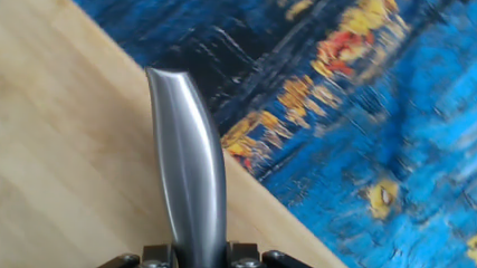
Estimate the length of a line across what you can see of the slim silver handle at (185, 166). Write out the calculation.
Physical size ~ 2.1 cm
Endpoints: (160, 171), (223, 161)
Apparent size = sqrt((223 - 160)**2 + (171 - 161)**2) = 64 px
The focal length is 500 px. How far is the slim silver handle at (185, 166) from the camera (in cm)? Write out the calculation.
Distance = focal length * physical size / apparent size = 500 * 2.1 / 64 = 16.4 cm
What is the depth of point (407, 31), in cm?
30.0
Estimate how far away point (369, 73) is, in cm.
30.0
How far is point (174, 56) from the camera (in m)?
0.31
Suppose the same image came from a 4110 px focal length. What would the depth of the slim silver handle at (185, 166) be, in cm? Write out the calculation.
Distance = focal length * physical size / apparent size = 4110 * 2.1 / 64 = 134.9 cm
